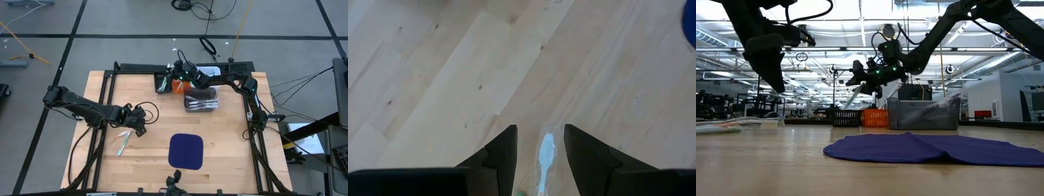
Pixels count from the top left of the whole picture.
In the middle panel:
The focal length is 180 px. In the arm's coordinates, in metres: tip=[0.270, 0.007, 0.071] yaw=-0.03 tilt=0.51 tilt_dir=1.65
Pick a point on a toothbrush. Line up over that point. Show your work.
Toothbrush: pixel (545, 158)
Where the gripper would land: (537, 129)
Offset right in the image ≈ 0.007 m
Offset up in the image ≈ -0.031 m
Image right, in the arm's axes = (cos(yaw), sin(yaw)) = (cos(-0.03), sin(-0.03)) = (1.000, -0.030)
Image up, in the arm's axes = (-sin(yaw), cos(yaw)) = (0.030, 1.000)
Move = offset right * image right + offset up * image up = 0.007 * (1.000, -0.030) + (-0.031) * (0.030, 1.000) = (0.006, -0.031) m
Target = tip + move = (0.270, 0.007) + (0.006, -0.031) = (0.276, -0.024) m
Length of the move = sqrt(0.006^2 + (-0.031)^2) = 0.032 m
Lined up to begin with (within 0.02 m)? 0.032 >= 0.02, so no
